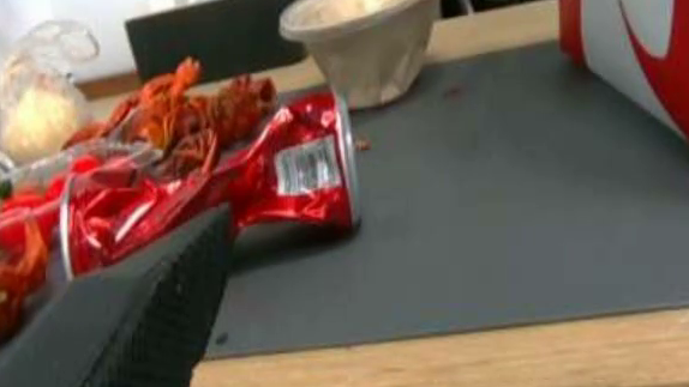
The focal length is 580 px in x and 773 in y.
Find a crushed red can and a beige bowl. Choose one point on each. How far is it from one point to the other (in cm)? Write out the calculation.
Crushed red can: at (294, 175), depth ≈ 29.3 cm
Beige bowl: at (366, 31), depth ≈ 45.9 cm
Gap across the image ≈ 9.1 cm
Depth gap = 45.9 - 29.3 = 16.6 cm
Straight-line distance = √(gap across the image² + depth gap²) = √(9.1² + 16.6²) = 18.9 cm
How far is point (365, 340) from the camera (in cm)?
23.3
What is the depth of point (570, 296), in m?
0.228
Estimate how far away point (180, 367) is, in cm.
9.9
